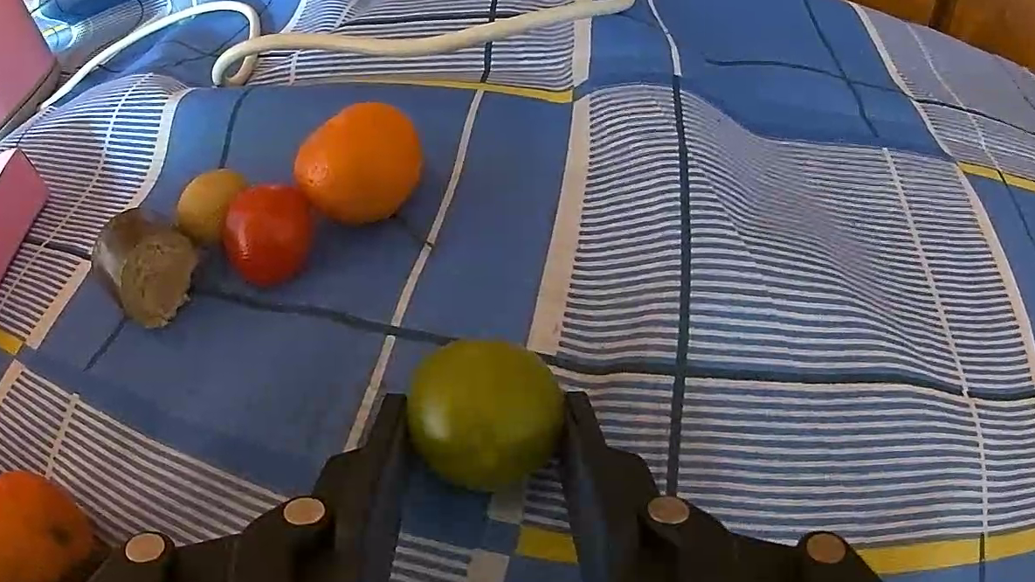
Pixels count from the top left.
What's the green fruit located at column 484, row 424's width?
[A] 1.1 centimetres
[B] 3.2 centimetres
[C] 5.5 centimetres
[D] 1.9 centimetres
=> B
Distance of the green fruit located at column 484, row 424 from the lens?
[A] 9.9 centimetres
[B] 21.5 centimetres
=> A
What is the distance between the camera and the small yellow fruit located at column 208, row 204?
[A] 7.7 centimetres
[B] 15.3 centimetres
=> B
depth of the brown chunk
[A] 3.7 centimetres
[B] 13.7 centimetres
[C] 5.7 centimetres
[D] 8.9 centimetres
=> B
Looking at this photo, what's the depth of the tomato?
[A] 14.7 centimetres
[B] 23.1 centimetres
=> A
